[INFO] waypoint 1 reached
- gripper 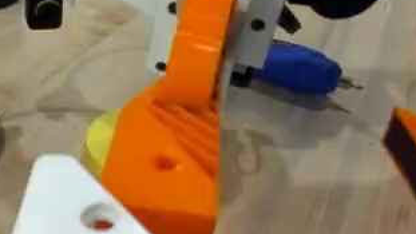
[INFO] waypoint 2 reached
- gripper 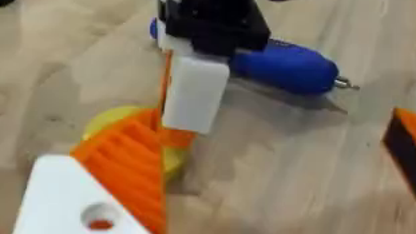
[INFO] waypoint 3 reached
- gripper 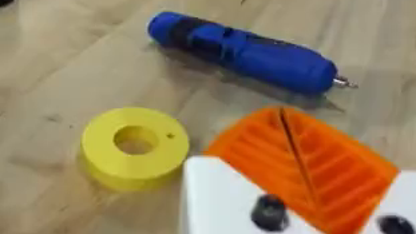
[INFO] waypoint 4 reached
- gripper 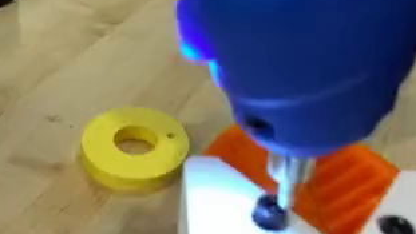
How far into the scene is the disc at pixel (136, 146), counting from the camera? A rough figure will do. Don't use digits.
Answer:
Forty-one centimetres
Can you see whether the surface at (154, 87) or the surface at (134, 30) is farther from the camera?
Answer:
The surface at (134, 30)
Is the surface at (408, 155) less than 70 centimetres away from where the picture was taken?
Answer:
Yes
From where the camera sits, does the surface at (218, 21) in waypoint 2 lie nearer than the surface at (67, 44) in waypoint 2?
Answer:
Yes
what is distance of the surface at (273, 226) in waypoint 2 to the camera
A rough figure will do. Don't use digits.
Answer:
Thirty-seven centimetres
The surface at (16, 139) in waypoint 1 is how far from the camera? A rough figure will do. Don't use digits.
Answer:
Forty centimetres
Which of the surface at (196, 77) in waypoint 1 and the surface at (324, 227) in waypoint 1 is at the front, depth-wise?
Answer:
The surface at (196, 77) in waypoint 1
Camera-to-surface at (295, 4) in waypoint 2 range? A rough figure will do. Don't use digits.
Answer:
Sixty-nine centimetres
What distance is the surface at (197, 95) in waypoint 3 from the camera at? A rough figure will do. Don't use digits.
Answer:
Forty-nine centimetres
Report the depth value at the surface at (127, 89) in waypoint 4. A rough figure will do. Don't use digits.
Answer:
Forty-eight centimetres
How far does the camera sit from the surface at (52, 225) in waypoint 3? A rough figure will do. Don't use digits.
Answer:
Thirty-four centimetres
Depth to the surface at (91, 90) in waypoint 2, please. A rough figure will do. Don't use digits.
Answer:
Forty-seven centimetres
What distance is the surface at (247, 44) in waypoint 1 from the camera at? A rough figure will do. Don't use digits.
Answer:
Twenty-eight centimetres
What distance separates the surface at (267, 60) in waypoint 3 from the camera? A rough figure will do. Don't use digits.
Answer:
Forty-nine centimetres
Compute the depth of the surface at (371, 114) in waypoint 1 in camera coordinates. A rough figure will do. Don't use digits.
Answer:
Fifty centimetres
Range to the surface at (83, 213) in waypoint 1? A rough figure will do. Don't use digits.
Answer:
Thirteen centimetres
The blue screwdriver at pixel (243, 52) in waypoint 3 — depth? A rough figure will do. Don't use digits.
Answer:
Fifty centimetres
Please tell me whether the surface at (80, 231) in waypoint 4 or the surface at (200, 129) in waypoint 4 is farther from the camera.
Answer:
The surface at (200, 129) in waypoint 4
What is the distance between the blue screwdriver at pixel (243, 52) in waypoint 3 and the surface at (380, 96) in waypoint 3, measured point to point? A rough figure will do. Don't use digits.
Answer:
Fifteen centimetres
